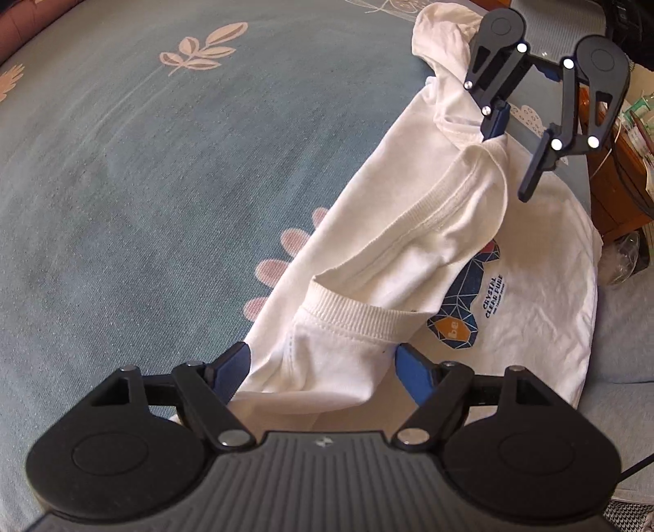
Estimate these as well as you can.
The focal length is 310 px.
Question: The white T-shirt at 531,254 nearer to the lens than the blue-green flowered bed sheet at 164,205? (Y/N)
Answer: N

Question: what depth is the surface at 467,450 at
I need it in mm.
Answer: 51 mm

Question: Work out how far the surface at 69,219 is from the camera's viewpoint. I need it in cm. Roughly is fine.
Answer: 17 cm

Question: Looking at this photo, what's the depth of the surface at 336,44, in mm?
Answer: 277 mm

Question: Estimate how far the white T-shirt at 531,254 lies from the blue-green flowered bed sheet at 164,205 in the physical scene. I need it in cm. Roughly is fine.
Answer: 32 cm

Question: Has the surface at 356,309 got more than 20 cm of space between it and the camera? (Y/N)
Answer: N

